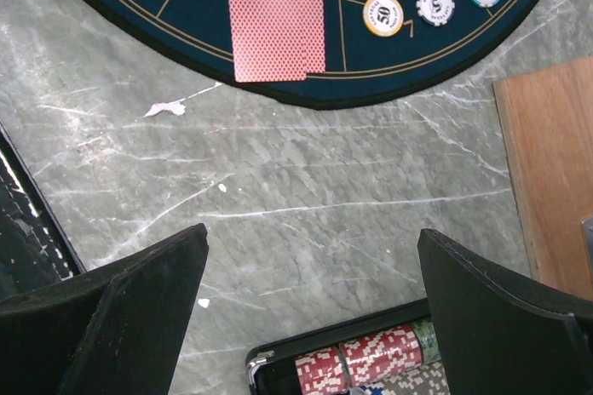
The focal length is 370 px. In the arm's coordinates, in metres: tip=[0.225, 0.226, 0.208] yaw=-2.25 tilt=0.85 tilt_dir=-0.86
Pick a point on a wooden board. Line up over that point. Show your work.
Wooden board: pixel (588, 110)
Spot straight below the gripper: (277, 201)
Gap right in the image: about 0.334 m
Gap up in the image: about 0.095 m
Image right, in the arm's axes = (cos(yaw), sin(yaw)) = (cos(-2.25), sin(-2.25)) = (-0.628, -0.778)
Image up, in the arm's axes = (-sin(yaw), cos(yaw)) = (0.778, -0.628)
Move = gap right * image right + gap up * image up = 0.334 * (-0.628, -0.778) + 0.095 * (0.778, -0.628) = (-0.136, -0.320) m
Goal = tip + move = (0.225, 0.226) + (-0.136, -0.320) = (0.089, -0.094) m
Distance to move = sqrt((-0.136)^2 + (-0.320)^2) = 0.348 m
Lined up before moving (within 0.02 m)? 0.348 >= 0.02, so no
